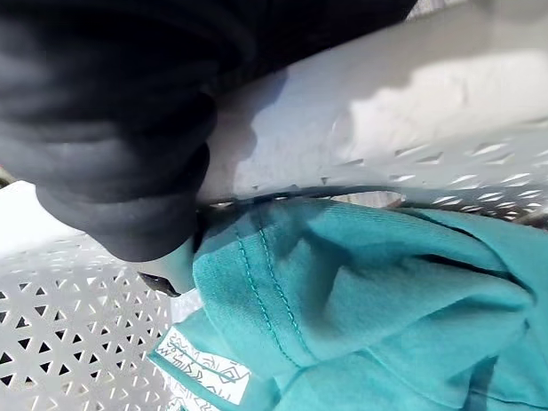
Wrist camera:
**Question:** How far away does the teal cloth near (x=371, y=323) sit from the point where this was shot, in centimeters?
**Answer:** 7.5 centimeters

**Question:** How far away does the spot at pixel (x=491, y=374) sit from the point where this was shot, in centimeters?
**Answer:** 10.3 centimeters

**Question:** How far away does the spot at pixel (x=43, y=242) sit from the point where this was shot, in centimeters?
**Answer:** 9.0 centimeters

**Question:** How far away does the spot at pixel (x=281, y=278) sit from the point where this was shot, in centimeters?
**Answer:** 7.5 centimeters

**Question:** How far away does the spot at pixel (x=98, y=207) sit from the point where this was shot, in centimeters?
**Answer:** 6.2 centimeters

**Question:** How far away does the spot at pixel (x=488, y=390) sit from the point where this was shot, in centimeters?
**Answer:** 10.4 centimeters

